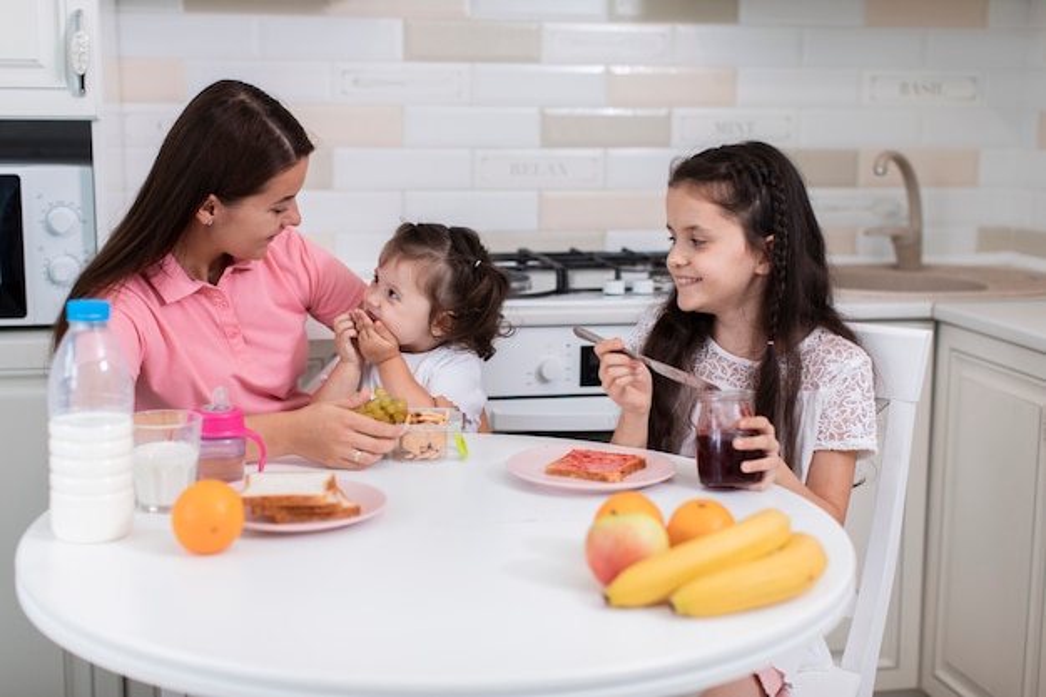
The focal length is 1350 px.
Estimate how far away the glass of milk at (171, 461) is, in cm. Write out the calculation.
Endpoints: (166, 409), (166, 512)
Actual size ≈ 11.8 cm
Size in the image = 512 − 409 = 103 px
Distance from the camera = focal length × actual size / size in the image = 1350 × 11.8 / 103 = 154.7 cm
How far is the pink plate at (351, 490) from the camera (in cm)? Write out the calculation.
Endpoints: (250, 530), (382, 491)
Actual size ≈ 15.4 cm
Size in the image = √((382 − 250)² + (530 − 491)²) = 138 px
Distance from the camera = focal length × actual size / size in the image = 1350 × 15.4 / 138 = 150.7 cm
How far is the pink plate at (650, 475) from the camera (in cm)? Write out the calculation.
Endpoints: (506, 468), (676, 469)
Actual size ≈ 21.8 cm
Size in the image = √((676 − 506)² + (469 − 468)²) = 170 px
Distance from the camera = focal length × actual size / size in the image = 1350 × 21.8 / 170 = 173.1 cm
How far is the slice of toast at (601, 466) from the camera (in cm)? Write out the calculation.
Endpoints: (554, 460), (642, 469)
Actual size ≈ 11.2 cm
Size in the image = √((642 − 554)² + (469 − 460)²) = 88 px
Distance from the camera = focal length × actual size / size in the image = 1350 × 11.2 / 88 = 171.8 cm
